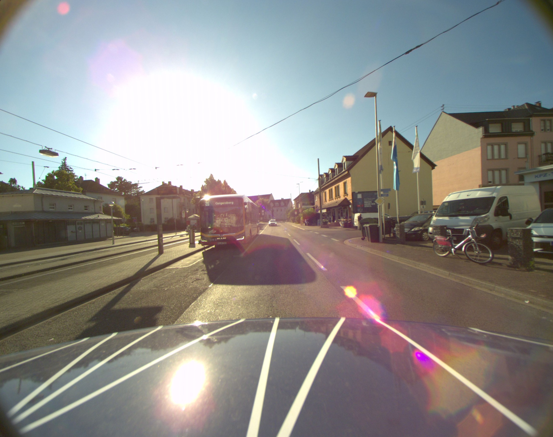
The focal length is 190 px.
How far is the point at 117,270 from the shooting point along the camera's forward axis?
279 inches

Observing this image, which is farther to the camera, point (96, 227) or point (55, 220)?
point (96, 227)

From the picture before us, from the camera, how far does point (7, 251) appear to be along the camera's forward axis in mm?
16033

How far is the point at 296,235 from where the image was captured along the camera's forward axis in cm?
1836

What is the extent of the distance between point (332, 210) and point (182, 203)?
45364 mm

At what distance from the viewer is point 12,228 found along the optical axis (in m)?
18.6

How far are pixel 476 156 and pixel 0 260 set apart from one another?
1880 inches

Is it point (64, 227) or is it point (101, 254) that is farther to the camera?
point (64, 227)

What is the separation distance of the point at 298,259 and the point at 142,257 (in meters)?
8.47

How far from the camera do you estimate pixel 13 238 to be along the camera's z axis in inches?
732

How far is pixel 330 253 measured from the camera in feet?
30.1

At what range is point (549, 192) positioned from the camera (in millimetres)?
13843

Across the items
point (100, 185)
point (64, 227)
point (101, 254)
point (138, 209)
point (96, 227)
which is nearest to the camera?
point (101, 254)

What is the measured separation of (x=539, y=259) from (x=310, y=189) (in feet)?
237

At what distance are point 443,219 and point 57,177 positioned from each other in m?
63.0

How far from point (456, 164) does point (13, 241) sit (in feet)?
180

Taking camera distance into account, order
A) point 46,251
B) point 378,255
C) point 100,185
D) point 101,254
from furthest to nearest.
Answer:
point 100,185, point 46,251, point 101,254, point 378,255

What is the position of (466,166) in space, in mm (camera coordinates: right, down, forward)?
(27362, -7866, 28166)

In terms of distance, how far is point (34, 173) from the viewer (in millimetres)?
26961

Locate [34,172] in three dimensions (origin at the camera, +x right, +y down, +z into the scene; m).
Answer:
(-33.78, -6.71, 26.97)

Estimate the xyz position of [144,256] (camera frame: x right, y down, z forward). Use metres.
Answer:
(-7.34, 1.96, 10.71)

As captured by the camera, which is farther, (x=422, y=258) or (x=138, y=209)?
(x=138, y=209)

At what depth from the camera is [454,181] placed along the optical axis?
30.0 meters
